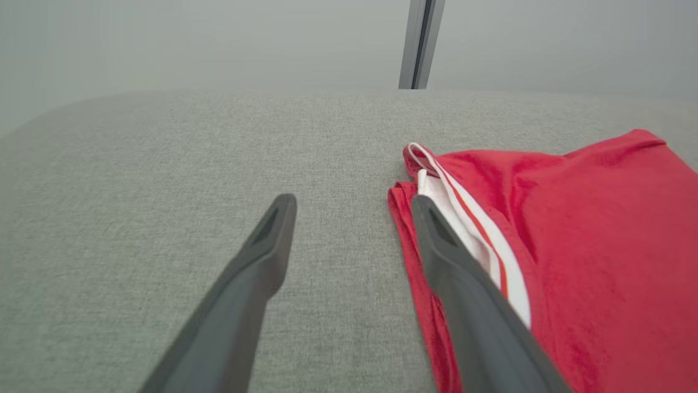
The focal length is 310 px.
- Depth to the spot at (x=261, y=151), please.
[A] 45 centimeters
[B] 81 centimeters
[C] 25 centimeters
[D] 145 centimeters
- [C]
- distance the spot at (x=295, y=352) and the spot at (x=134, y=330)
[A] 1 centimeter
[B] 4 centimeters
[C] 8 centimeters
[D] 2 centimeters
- [C]
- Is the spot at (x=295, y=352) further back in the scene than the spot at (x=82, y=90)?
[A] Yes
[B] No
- [B]
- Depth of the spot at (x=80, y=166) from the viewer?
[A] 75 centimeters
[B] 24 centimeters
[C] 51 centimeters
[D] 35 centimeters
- [B]
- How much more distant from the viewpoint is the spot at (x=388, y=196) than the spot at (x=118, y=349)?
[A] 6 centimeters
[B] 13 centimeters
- [A]
